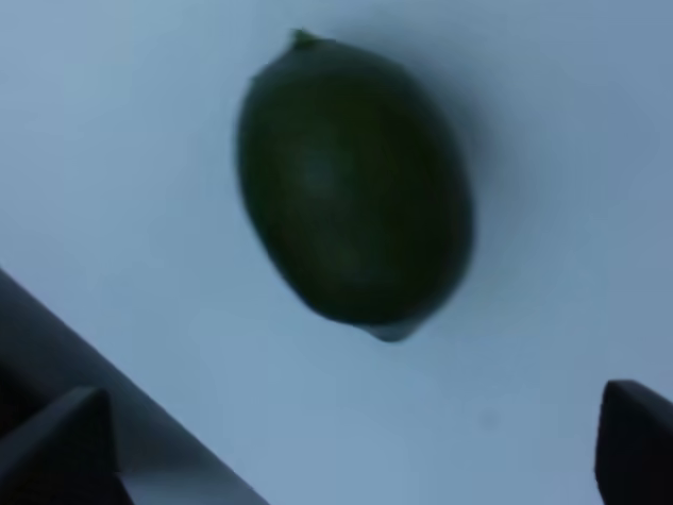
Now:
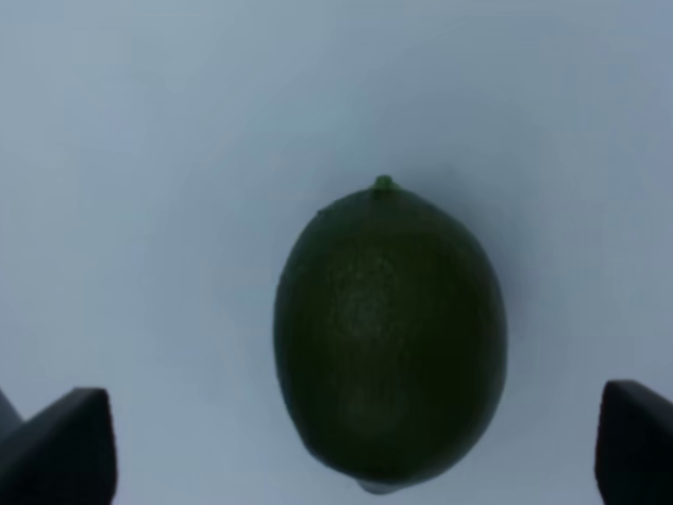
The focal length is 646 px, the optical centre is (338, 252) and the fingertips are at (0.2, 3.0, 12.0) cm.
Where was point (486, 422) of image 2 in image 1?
[470, 246]
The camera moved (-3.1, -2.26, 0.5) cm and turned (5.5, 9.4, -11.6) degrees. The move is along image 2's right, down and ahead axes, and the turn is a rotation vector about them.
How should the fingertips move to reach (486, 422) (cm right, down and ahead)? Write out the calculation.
Match in image 1: (470, 246)
Lens distortion: small
With the camera's turn undone = (470, 246) rotated by (-5.5, -9.4, 11.6) degrees = (356, 323)
Shift in x = 356 - 486 = -130 px
Pixels from centre = 356 - 338 = 18 px
Depth = (focal length · move right - pixels from centre · move ahead) / shift = (646 · (-3.1) - 18 · 0.5) / (-130) = (-2002.6 - 9) / (-130) = -2011.6 / (-130) = 15.5 cm
Right of the camera = (x - centre x) · depth / focal length = (486 - 338) · 15.5 / 646 = 3.6 cm
Down from the camera = (y - centre y) · depth / focal length = (422 - 252) · 15.5 / 646 = 4.1 cm
Offset = (right, down, depth) - fingertips = (3.6, 4.1, 15.5) - (0.2, 3.0, 12.0) = (3.4, 1.1, 3.5) cm
Between the fingers? no
